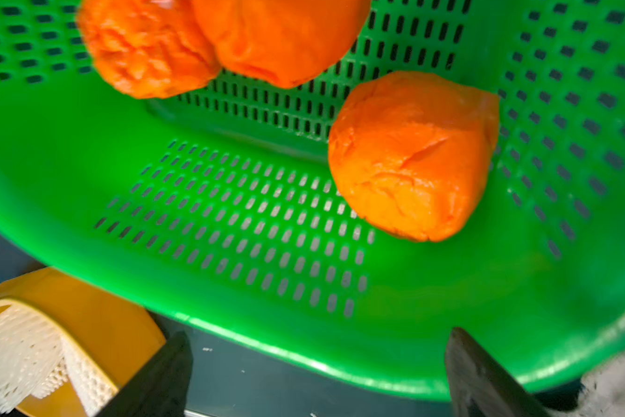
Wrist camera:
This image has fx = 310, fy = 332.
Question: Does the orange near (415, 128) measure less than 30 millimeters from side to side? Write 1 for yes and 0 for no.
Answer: 0

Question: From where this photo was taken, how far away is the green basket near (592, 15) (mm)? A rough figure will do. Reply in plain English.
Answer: Close to 96 millimeters.

